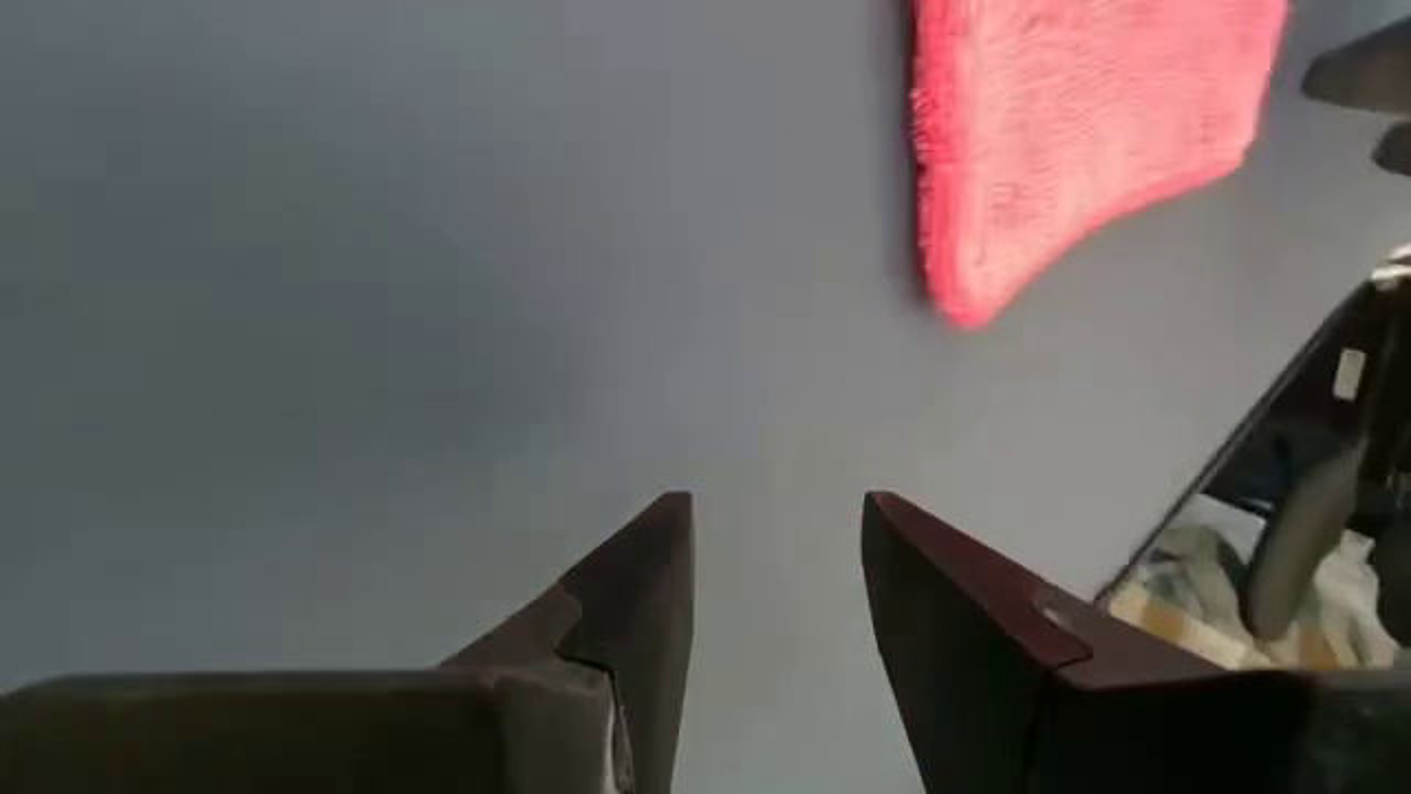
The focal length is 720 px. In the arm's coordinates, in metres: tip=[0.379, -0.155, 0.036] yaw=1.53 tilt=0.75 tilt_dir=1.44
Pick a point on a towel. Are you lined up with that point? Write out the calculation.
Towel: at (1090, 98)
Going straight down, the gripper lands at: (638, 453)
Gap right in the image ≈ 0.116 m
Gap up in the image ≈ 0.061 m
Image right, in the arm's axes = (cos(yaw), sin(yaw)) = (cos(1.53), sin(1.53)) = (0.041, 0.999)
Image up, in the arm's axes = (-sin(yaw), cos(yaw)) = (-0.999, 0.041)
Move = gap right × image right + gap up × image up = 0.116 × (0.041, 0.999) + 0.061 × (-0.999, 0.041) = (-0.056, 0.118) m
Target = tip + move = (0.379, -0.155) + (-0.056, 0.118) = (0.323, -0.037) m
Length of the move = √((-0.056)² + 0.118²) = 0.131 m
Lined up (within 0.02 m)? 0.131 ≥ 0.02, so no
